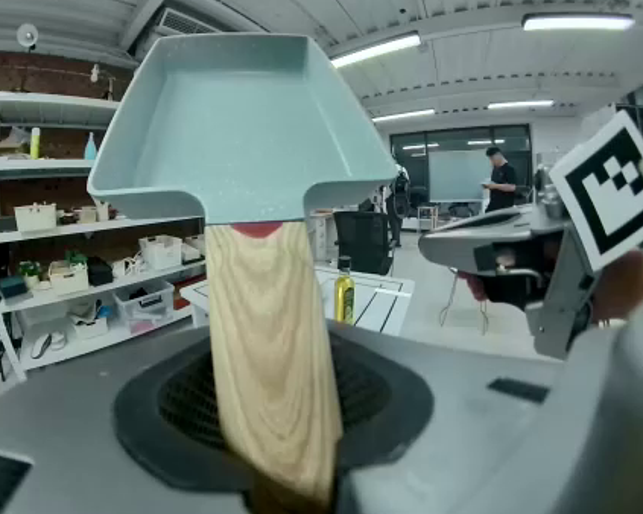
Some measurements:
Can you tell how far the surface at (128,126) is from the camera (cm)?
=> 8.8 cm
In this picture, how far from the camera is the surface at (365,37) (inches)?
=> 73.6 in
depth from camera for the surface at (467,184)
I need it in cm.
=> 510.3 cm
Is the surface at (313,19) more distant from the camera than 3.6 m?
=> no
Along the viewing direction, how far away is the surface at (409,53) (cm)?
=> 230.2 cm
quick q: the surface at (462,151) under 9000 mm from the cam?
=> yes
